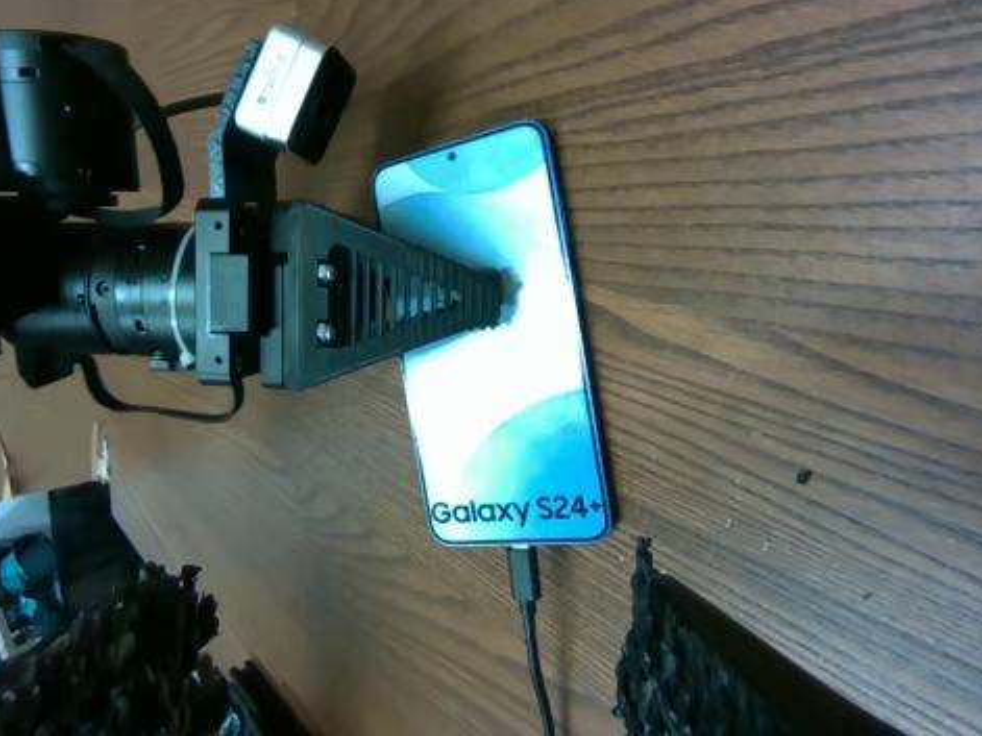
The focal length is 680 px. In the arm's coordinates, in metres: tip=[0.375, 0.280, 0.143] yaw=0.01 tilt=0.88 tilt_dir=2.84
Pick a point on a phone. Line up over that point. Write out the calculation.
Phone: pixel (501, 401)
Going straight down, the gripper lands at: (823, 417)
Gap right in the image: about -0.112 m
Gap up in the image: about -0.016 m (measured parallel to the ground, though from here the point appears above the landing spot)
Image right, in the arm's axes = (cos(yaw), sin(yaw)) = (cos(0.01), sin(0.01)) = (1.000, 0.010)
Image up, in the arm's axes = (-sin(yaw), cos(yaw)) = (-0.010, 1.000)
Move = gap right * image right + gap up * image up = -0.112 * (1.000, 0.010) + (-0.016) * (-0.010, 1.000) = (-0.112, -0.017) m
Goal = tip + move = (0.375, 0.280) + (-0.112, -0.017) = (0.263, 0.263) m
Length of the move = sqrt((-0.112)^2 + (-0.017)^2) = 0.113 m
Lined up before the move (within 0.02 m)? 0.113 >= 0.02, so no
